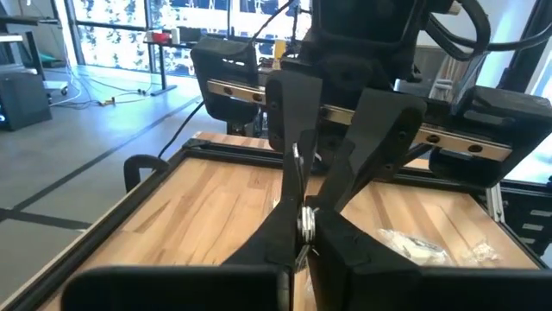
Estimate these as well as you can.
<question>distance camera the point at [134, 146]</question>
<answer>Seen from the camera, the point at [134, 146] lies at a depth of 106.5 in.</answer>
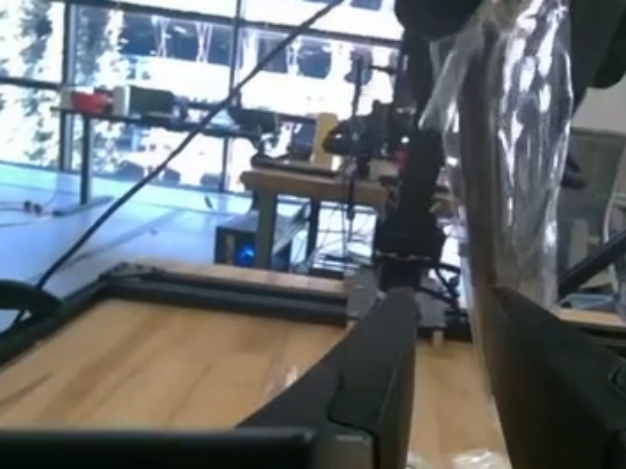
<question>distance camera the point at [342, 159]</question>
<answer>Seen from the camera, the point at [342, 159] lies at a depth of 79.3 in.</answer>
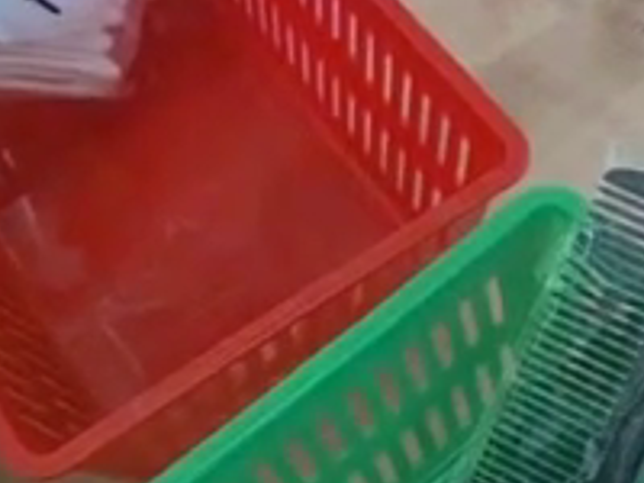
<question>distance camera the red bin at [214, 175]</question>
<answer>Seen from the camera, the red bin at [214, 175] lies at a depth of 11.1 in.</answer>
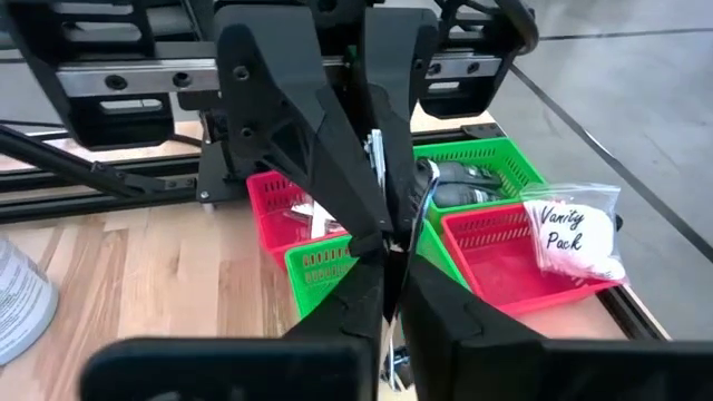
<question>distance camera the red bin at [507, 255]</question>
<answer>Seen from the camera, the red bin at [507, 255] lies at a depth of 16.7 in.</answer>
